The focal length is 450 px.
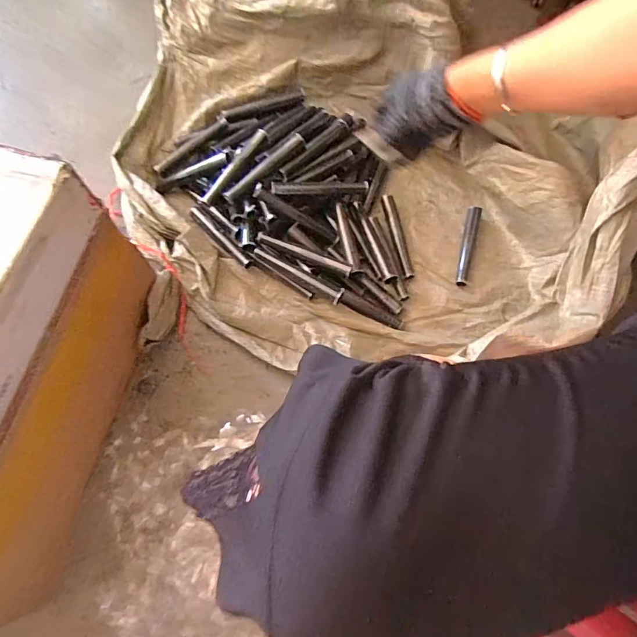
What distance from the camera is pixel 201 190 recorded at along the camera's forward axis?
75.0 centimetres

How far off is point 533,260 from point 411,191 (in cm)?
23.1

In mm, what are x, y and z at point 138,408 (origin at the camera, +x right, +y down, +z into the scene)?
(-255, 127, 634)

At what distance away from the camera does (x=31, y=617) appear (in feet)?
1.789

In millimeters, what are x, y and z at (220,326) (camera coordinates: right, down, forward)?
(-145, 13, 665)

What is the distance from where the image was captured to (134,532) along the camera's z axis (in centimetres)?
55.3

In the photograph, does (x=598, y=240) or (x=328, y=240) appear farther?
(x=328, y=240)

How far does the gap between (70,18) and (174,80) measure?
305mm

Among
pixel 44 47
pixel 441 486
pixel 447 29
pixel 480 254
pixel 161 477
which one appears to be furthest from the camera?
pixel 44 47

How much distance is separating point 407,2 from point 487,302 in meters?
0.443

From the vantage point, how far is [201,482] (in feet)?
0.784

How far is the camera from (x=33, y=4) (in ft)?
2.996

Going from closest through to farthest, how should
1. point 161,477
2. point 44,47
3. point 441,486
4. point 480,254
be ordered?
1. point 441,486
2. point 161,477
3. point 480,254
4. point 44,47

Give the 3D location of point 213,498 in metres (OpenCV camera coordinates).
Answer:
(-0.052, 0.088, 0.220)

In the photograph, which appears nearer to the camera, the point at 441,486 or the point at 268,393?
the point at 441,486

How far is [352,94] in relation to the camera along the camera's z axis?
81.3cm

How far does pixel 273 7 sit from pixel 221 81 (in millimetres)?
162

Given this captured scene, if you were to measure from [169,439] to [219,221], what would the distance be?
34.9cm

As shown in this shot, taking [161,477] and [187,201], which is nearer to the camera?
[161,477]

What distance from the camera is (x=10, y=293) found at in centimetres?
39.8

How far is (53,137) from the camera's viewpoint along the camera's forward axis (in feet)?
2.623

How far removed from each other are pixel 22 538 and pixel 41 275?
0.990 feet

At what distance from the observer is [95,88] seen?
2.837 feet
